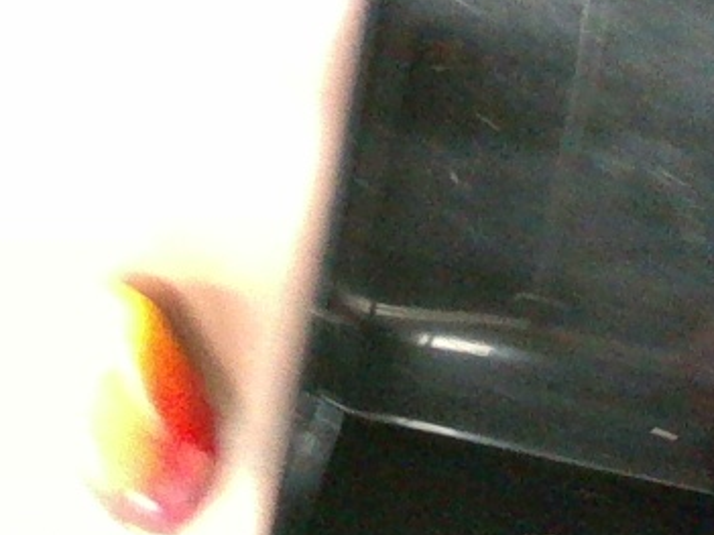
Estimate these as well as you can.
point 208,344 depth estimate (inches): 14.1
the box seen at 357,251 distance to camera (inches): 13.0
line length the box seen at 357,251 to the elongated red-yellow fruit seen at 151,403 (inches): 4.2
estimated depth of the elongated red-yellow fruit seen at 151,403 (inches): 12.9
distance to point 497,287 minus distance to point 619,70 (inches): 1.7
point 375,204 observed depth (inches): 12.6
